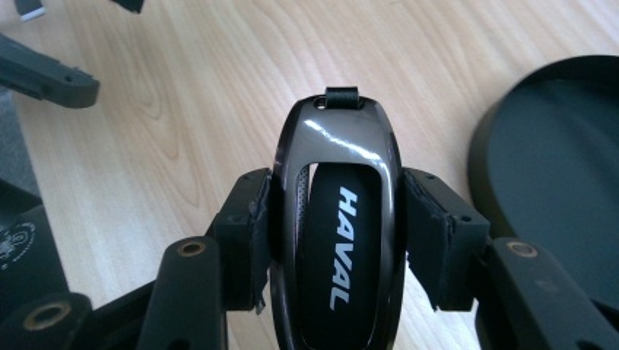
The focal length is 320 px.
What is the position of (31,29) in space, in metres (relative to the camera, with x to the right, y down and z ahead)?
(-0.234, -0.123, 0.266)

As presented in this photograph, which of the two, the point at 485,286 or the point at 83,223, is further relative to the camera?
the point at 83,223

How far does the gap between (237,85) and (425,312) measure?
208 millimetres

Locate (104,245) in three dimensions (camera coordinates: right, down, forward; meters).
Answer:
(-0.141, 0.049, 0.218)

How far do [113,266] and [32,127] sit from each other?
0.13m

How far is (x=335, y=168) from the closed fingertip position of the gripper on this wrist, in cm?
3.1

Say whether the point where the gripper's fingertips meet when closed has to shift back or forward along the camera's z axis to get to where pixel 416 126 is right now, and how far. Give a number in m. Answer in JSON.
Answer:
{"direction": "forward", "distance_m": 0.118}

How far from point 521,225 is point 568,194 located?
4.0cm

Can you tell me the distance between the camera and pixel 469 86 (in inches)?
9.28

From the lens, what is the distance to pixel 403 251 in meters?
0.09

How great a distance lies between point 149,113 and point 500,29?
0.28m

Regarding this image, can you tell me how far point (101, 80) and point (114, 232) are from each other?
4.86 inches

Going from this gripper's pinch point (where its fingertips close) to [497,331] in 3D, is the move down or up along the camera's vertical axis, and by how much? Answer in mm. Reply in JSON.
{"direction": "down", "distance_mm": 22}

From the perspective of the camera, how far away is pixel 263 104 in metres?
0.24

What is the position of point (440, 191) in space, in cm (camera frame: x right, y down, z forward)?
(3.4, 0.4, 8.1)

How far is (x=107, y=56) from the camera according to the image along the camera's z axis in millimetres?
257

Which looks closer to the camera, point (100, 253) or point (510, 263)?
point (510, 263)

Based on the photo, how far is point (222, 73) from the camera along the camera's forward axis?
0.25 meters

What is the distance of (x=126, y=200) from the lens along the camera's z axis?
0.740 feet

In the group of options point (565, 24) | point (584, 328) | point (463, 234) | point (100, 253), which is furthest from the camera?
point (565, 24)

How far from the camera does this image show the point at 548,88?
0.757ft

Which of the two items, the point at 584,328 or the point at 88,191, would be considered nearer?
the point at 584,328

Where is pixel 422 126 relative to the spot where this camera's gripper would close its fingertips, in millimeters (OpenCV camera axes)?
(74, -44, 117)

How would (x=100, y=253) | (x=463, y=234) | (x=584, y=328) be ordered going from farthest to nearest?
(x=100, y=253) → (x=463, y=234) → (x=584, y=328)

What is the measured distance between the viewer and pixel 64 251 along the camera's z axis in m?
0.22

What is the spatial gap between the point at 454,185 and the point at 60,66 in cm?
23.6

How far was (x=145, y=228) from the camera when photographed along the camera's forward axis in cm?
22.0
